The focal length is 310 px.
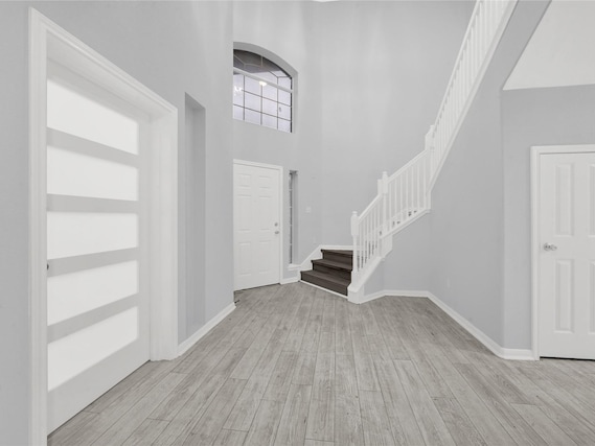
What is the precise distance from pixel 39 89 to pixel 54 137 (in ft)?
1.11

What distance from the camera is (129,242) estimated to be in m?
2.30

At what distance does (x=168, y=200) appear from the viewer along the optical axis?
8.33ft

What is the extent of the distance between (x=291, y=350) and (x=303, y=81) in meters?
5.20

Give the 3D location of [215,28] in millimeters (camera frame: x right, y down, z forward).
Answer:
(-888, -2139, 3402)

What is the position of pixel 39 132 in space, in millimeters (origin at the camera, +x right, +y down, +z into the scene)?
(-1152, -408, 1419)

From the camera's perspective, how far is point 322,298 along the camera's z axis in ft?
14.9

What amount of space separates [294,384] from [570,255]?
2.43m

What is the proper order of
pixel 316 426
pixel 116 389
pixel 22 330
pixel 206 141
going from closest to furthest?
1. pixel 22 330
2. pixel 316 426
3. pixel 116 389
4. pixel 206 141

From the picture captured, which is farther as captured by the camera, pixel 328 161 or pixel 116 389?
pixel 328 161

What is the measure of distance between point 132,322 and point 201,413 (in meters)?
0.92

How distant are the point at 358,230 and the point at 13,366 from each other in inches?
152

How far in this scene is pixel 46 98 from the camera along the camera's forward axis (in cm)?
146

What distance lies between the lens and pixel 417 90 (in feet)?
19.5

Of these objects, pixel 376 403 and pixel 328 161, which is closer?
pixel 376 403

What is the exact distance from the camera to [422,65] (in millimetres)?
5940

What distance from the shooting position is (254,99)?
220 inches

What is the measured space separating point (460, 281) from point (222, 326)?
8.87 feet

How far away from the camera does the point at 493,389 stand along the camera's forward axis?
79.5 inches

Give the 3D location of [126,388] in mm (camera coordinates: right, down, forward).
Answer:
(-1157, 1119, 2124)

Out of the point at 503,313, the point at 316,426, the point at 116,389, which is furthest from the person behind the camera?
the point at 503,313

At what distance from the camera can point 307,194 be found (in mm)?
6132

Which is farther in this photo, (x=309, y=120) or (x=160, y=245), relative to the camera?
(x=309, y=120)
